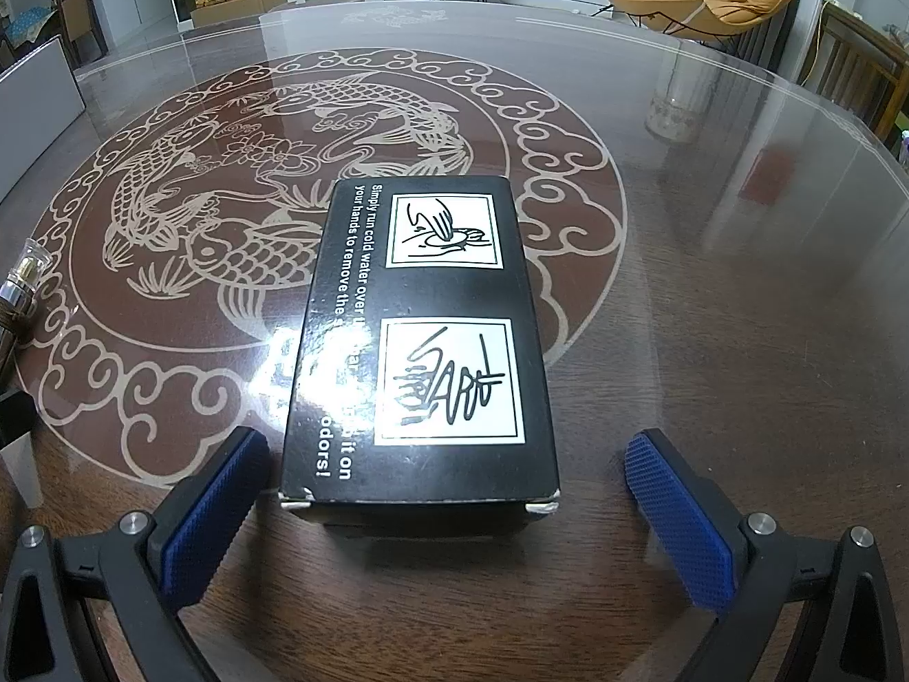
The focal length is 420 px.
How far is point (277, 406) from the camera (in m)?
0.123
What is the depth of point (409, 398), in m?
0.089
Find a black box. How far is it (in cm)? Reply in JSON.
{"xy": [420, 397], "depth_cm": 8.9}
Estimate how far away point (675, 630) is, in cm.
7.9
